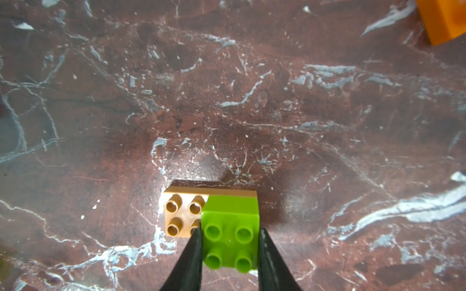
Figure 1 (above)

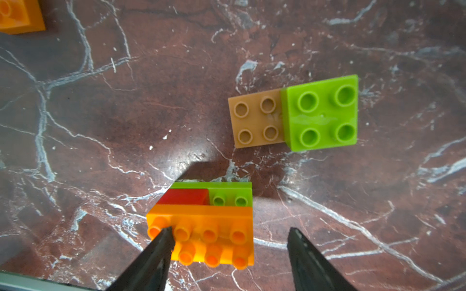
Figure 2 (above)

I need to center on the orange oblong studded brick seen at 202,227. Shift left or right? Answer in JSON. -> {"value": "left"}
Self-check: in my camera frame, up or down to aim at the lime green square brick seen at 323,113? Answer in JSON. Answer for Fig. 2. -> {"value": "up"}
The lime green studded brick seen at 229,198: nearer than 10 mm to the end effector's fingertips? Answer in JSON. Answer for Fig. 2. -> {"value": false}
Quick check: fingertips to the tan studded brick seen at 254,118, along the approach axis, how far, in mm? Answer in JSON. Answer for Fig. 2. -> {"value_mm": 37}
